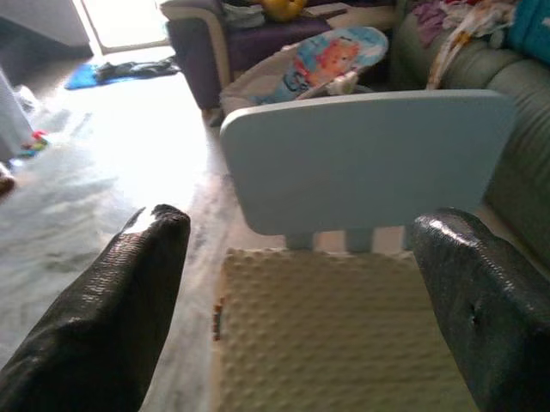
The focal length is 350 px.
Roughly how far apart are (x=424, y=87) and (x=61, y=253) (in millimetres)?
1327

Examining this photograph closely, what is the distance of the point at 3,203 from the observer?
4.271 ft

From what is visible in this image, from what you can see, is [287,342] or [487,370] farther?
[287,342]

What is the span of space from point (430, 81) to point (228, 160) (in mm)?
963

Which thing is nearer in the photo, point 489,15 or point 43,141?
point 489,15

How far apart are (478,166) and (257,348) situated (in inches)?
14.68

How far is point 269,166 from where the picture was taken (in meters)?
0.451

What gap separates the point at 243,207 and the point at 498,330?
43.1cm

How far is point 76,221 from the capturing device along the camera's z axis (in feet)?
3.975

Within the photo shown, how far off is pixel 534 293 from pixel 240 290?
17.63 inches

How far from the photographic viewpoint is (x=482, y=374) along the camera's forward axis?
0.069 meters

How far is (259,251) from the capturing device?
1.701 feet

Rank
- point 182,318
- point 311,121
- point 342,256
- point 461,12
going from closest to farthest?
point 311,121, point 342,256, point 182,318, point 461,12

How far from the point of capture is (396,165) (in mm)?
457

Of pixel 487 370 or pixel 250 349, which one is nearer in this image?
pixel 487 370

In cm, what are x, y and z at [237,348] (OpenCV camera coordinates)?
(-5.3, 17.9, 44.2)

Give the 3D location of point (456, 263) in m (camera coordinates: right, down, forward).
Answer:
(0.040, 0.013, 0.079)

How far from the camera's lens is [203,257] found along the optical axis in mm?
1068

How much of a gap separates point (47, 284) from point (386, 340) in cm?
101.0

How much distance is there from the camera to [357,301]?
18.43 inches

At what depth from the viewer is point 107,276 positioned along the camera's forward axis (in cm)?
6.5

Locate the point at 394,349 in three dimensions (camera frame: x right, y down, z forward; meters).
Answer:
(0.141, 0.174, 0.427)

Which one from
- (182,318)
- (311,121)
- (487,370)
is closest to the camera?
(487,370)
